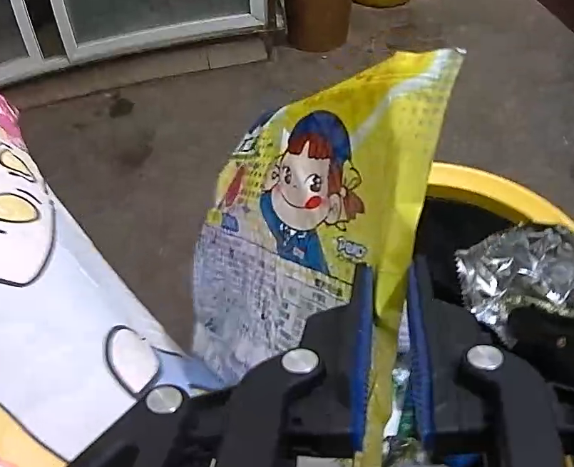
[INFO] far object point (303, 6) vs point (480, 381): point (303, 6)
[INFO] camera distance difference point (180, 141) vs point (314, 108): 0.953 m
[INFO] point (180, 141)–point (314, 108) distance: 1.013 m
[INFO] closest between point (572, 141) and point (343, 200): point (343, 200)
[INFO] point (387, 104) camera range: 0.118 m
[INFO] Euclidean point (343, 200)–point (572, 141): 1.177 m
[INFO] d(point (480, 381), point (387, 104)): 0.080 m
